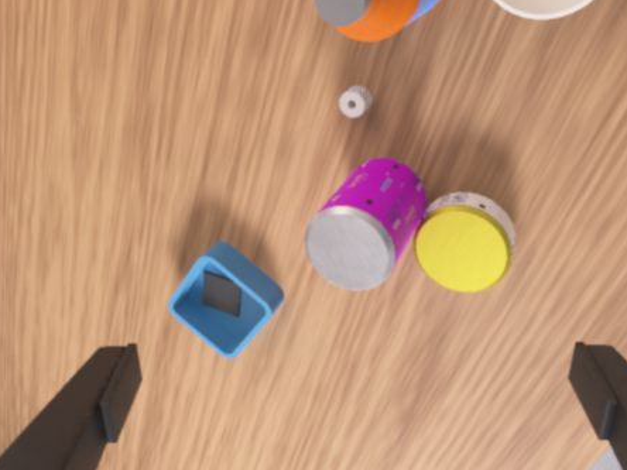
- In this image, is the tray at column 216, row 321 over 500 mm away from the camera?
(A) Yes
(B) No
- (A)
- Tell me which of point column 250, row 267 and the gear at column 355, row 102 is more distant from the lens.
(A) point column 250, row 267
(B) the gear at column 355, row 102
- (A)
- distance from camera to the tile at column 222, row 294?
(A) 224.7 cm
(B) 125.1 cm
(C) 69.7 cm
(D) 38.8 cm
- (C)
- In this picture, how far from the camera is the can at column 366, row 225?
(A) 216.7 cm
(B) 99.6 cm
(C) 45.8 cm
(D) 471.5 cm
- (C)
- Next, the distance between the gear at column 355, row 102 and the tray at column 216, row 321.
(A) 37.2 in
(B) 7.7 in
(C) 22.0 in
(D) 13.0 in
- (D)
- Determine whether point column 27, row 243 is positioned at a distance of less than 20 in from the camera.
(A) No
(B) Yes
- (A)
